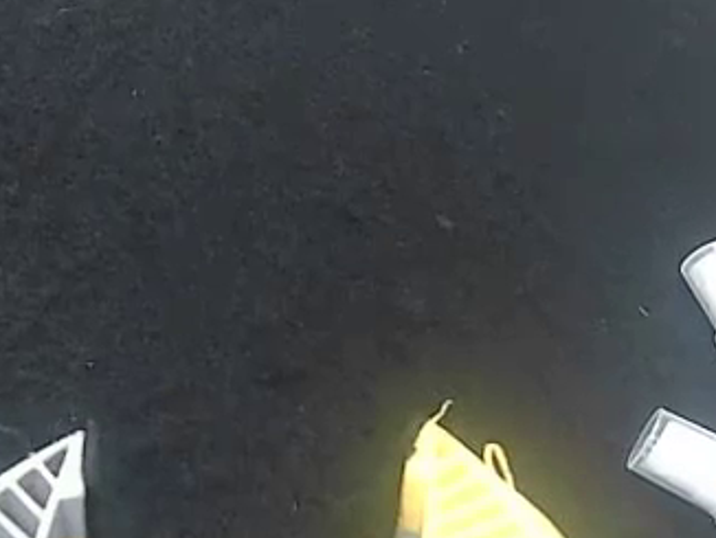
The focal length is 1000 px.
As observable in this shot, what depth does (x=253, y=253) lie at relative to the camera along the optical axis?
0.253m

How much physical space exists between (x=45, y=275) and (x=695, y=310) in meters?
0.191

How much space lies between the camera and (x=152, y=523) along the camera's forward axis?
0.201m

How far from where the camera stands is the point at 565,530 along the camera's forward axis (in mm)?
245

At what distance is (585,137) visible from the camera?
1.115 feet

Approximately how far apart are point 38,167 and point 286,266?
67mm

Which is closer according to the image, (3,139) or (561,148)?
(3,139)

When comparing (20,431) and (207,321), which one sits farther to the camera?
(207,321)

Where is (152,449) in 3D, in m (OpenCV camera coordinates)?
(-0.044, 0.039, 0.210)

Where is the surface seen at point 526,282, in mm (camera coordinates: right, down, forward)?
(46, 4, 289)

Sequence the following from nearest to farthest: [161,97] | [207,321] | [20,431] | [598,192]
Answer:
1. [20,431]
2. [207,321]
3. [161,97]
4. [598,192]

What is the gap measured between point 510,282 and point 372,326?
0.050m

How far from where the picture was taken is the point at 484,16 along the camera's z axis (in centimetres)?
35.7

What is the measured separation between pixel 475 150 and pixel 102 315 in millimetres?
137

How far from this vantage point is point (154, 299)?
0.232 metres

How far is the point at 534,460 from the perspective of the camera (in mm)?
254

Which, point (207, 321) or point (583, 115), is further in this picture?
point (583, 115)

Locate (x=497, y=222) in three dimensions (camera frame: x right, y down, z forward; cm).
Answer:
(4.0, -1.3, 29.8)

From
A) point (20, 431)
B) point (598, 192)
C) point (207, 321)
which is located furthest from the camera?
point (598, 192)

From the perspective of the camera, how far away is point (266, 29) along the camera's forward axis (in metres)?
0.305

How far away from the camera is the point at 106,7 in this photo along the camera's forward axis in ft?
0.924

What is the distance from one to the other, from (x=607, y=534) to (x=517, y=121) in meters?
0.137

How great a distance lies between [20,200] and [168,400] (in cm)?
6.1
